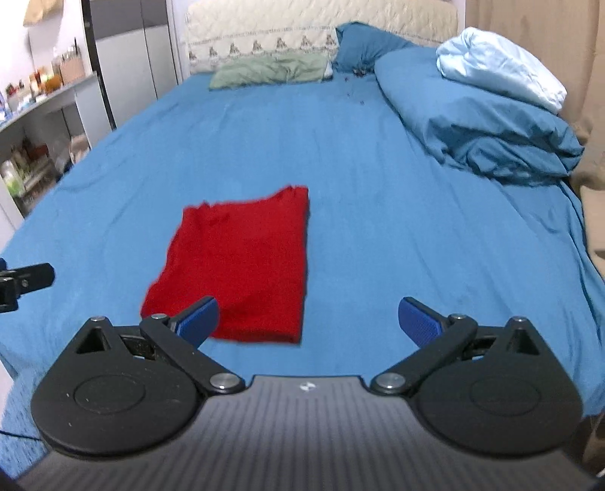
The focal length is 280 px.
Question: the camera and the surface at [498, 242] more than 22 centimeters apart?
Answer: yes

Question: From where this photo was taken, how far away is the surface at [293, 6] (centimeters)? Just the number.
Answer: 128.2

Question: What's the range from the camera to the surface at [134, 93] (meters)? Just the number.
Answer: 1.336

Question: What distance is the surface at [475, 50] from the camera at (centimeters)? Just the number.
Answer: 52.2

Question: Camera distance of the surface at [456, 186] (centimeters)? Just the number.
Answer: 61.7

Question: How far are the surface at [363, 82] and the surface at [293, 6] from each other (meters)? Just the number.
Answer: 0.697

